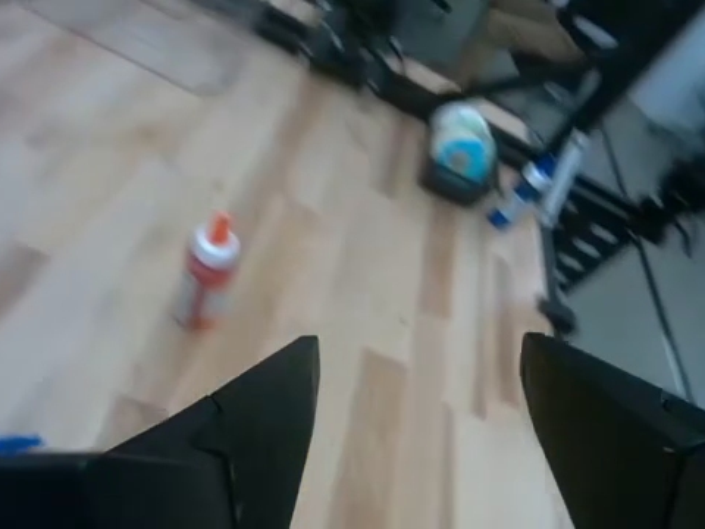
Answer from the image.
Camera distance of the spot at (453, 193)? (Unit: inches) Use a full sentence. The camera sees the spot at (453, 193) at a depth of 25.1 in.
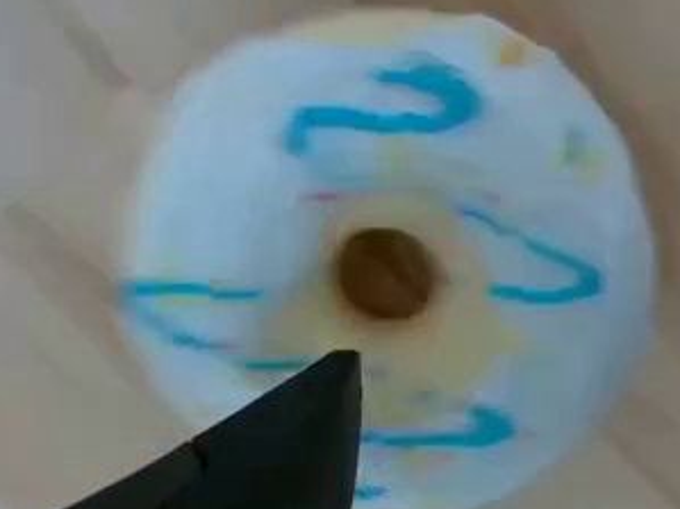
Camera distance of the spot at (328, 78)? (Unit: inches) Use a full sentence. The camera sees the spot at (328, 78) at a depth of 4.0 in.
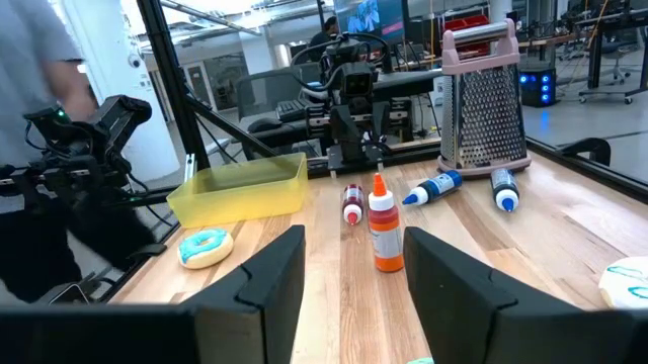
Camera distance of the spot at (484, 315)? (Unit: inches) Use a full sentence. The camera sees the spot at (484, 315) at a depth of 2.4 in.
